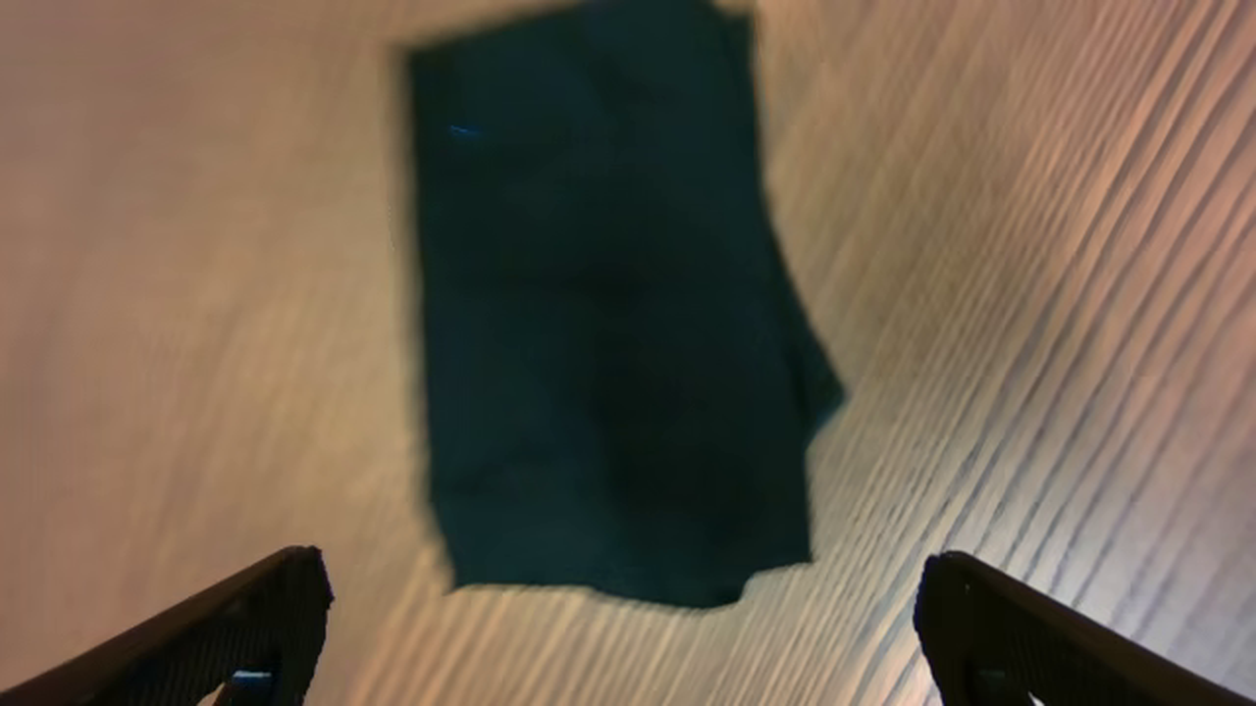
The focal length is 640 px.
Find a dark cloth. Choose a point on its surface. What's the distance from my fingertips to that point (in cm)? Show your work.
Where the fingertips would meet: pixel (620, 584), depth ≈ 9.5 cm
Dark cloth: pixel (599, 316), depth ≈ 23.9 cm
Forward = object depth - fingertip depth = 23.9 - 9.5 = 14.4 cm
Right of the fingertips ≈ -0.8 cm
Down from the fingertips ≈ -4.7 cm
Distance = √(forward² + right² + down²) = √(14.4² + (-0.8)² + (-4.7)²) = 15.2 cm
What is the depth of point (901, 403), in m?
0.22
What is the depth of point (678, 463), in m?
0.24
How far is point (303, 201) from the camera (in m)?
0.26
